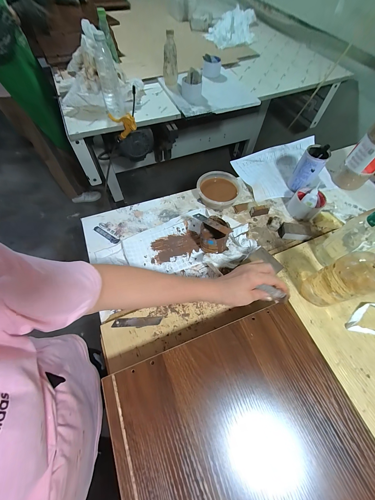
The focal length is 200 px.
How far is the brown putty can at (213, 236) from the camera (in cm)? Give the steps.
Endpoints: (215, 215), (215, 253)
Real size ~ 9.2 cm
Apparent size = 253 - 215 = 38 px
Depth = focal length * real size / apparent size = 200 * 9.2 / 38 = 48.4 cm
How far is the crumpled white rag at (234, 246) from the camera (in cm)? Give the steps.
Endpoints: (203, 262), (247, 224)
Real size ~ 14.4 cm
Apparent size = sqrt((247 - 203)**2 + (262 - 224)**2) = 58 px
Depth = focal length * real size / apparent size = 200 * 14.4 / 58 = 49.7 cm
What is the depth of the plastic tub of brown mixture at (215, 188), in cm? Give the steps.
Endpoints: (196, 190), (240, 190)
Real size ~ 12.7 cm
Apparent size = 240 - 196 = 44 px
Depth = focal length * real size / apparent size = 200 * 12.7 / 44 = 57.7 cm
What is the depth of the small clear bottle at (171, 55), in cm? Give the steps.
Endpoints: (170, 29), (170, 87)
Real size ~ 24.0 cm
Apparent size = 87 - 29 = 58 px
Depth = focal length * real size / apparent size = 200 * 24.0 / 58 = 82.8 cm
